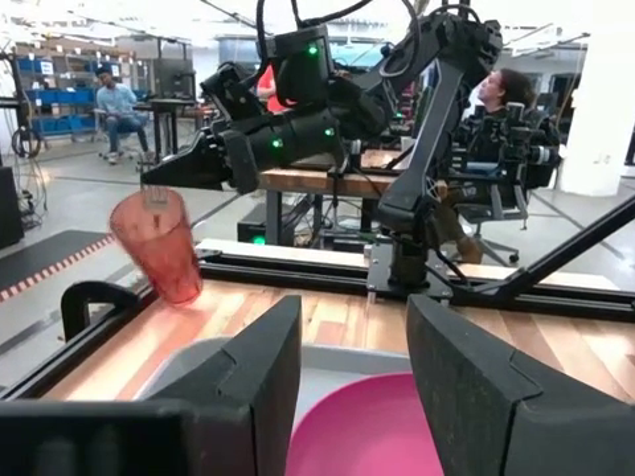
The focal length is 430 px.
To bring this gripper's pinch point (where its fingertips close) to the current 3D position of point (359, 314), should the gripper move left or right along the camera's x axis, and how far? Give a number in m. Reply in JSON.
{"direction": "right", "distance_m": 0.048}

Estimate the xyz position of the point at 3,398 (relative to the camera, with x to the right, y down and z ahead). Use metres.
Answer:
(-0.289, 0.148, 0.390)

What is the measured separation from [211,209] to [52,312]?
1.873 m

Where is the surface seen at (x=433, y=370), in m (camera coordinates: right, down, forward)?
(0.024, 0.027, 0.087)

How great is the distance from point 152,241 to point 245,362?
0.436m

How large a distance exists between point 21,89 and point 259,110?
166.90 inches

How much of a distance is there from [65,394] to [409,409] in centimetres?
34.2

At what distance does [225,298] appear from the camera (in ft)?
2.092

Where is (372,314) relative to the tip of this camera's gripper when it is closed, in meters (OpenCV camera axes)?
(0.067, 0.087, 0.493)

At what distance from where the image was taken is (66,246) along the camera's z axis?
10.204ft

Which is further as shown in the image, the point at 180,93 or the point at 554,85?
the point at 180,93

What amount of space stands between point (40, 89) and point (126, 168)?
1222mm

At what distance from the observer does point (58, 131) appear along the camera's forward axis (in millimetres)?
4978

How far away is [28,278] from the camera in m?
2.597

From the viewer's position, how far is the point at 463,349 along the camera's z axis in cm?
7.5

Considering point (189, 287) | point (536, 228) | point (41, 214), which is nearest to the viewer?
point (189, 287)

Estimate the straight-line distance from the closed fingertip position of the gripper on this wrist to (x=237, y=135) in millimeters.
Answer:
301

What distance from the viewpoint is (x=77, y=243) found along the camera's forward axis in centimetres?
317.5

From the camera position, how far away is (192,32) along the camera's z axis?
506.8 centimetres

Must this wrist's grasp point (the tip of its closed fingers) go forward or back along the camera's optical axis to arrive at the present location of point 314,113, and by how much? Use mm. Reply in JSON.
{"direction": "forward", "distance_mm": 343}

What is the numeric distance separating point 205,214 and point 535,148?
9.721 ft

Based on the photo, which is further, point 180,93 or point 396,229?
point 180,93

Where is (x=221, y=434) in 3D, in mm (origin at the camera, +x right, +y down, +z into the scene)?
(-10, 20, 43)

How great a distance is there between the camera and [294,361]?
90 mm

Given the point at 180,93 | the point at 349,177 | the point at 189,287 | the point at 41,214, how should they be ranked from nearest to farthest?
the point at 189,287, the point at 349,177, the point at 41,214, the point at 180,93

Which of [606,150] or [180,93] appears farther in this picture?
[180,93]

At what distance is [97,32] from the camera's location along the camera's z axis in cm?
515.1
